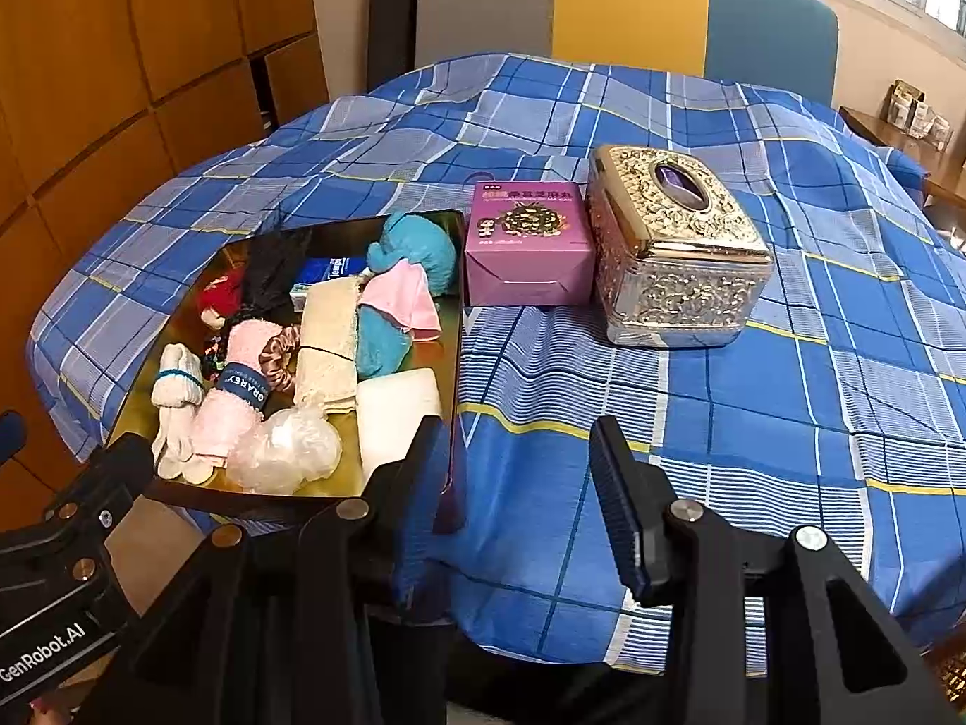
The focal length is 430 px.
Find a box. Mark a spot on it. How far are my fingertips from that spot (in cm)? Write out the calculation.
Where the fingertips would meet: pixel (521, 429), depth ≈ 12.9 cm
Box: pixel (531, 248), depth ≈ 33.3 cm
Forward = object depth - fingertip depth = 33.3 - 12.9 = 20.4 cm
Right of the fingertips ≈ 0.9 cm
Down from the fingertips ≈ -8.4 cm
Straight-line distance = √(forward² + right² + down²) = √(20.4² + 0.9² + (-8.4)²) = 22.1 cm
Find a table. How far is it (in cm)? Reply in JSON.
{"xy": [739, 382], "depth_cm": 31.1}
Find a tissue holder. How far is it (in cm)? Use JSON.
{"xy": [676, 248], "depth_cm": 27.0}
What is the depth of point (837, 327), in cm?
35.9
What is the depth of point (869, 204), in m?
0.500
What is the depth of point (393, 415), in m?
0.267
